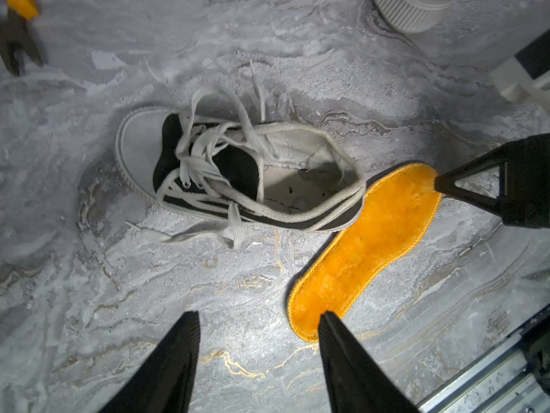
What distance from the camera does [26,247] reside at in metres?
0.216

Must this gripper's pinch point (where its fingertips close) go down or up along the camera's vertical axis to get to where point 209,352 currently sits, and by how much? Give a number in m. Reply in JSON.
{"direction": "down", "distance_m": 0.097}

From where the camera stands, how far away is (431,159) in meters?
0.290

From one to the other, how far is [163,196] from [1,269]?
0.599ft

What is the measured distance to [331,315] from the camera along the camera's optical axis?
9.3 cm

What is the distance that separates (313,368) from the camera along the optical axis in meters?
0.263

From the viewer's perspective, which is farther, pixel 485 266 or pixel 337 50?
pixel 485 266

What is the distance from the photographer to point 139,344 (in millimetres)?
233

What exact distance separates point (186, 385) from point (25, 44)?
32.8 centimetres

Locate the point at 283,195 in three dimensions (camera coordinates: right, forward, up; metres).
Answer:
(0.008, 0.240, 0.012)

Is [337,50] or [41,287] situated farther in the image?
[337,50]

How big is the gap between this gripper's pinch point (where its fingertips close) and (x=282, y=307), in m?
0.171

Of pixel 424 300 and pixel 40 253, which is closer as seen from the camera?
pixel 40 253

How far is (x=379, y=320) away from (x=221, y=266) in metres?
0.189

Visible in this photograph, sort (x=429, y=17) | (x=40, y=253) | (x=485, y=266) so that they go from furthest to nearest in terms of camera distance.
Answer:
(x=485, y=266) → (x=429, y=17) → (x=40, y=253)

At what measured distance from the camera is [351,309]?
10.67 inches

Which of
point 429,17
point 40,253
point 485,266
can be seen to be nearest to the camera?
point 40,253

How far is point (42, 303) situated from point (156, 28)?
29.2 cm

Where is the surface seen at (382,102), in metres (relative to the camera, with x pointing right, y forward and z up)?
(0.128, 0.280, 0.117)

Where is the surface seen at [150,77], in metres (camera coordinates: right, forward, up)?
(-0.136, 0.236, 0.131)

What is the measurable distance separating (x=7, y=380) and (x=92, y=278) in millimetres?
116

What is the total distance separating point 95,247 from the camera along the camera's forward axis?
0.227 metres

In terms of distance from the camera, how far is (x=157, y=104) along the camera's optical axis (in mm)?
237

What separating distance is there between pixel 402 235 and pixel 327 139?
0.156 meters

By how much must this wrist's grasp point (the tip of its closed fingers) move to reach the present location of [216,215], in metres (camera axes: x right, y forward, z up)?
(-0.049, 0.112, 0.039)

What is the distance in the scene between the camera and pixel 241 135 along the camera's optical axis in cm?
17.1

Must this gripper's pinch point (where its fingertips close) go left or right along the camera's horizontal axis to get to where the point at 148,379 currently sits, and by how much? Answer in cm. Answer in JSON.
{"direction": "left", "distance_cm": 2.8}
